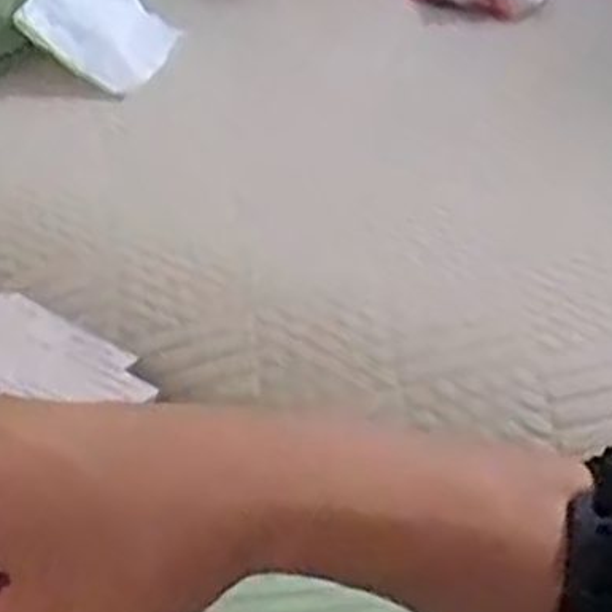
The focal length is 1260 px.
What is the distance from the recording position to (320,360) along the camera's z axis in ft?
1.930

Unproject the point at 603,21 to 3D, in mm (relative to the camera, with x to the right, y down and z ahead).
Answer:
(212, -202, 922)

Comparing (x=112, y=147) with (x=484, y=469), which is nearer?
(x=484, y=469)

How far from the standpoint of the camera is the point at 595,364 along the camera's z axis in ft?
1.879

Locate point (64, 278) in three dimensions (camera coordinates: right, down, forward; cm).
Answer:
(-12.2, -1.3, 63.8)

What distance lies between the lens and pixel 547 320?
23.26 inches

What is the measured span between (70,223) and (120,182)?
0.041 m

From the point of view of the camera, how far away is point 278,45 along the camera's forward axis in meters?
0.874

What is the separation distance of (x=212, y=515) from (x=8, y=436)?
5.9cm

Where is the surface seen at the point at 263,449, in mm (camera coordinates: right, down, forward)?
(-11, 37, 327)

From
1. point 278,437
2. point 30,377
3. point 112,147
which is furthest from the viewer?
point 112,147

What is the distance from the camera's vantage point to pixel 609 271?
0.652m

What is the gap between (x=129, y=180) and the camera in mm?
690

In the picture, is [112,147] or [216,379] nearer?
[216,379]

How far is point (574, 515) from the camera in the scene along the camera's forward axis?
0.327 metres

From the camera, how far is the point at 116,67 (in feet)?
2.514

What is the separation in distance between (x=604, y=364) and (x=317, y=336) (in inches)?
5.20

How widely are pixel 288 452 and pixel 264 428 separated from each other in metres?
0.010

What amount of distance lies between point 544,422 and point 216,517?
0.265m

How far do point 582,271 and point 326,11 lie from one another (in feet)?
1.077

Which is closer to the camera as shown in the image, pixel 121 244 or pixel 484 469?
pixel 484 469

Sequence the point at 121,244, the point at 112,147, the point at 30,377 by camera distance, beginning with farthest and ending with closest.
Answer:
the point at 112,147 > the point at 121,244 > the point at 30,377

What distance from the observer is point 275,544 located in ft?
1.068
